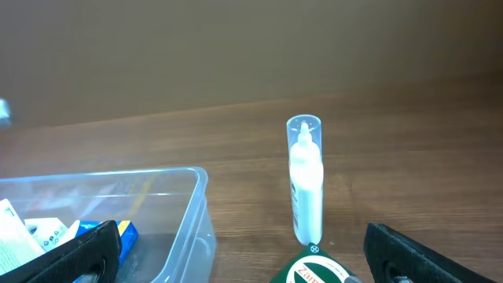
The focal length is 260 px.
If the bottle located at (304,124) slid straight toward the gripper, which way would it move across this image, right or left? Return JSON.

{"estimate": "left"}

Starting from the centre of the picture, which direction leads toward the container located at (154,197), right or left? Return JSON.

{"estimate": "left"}

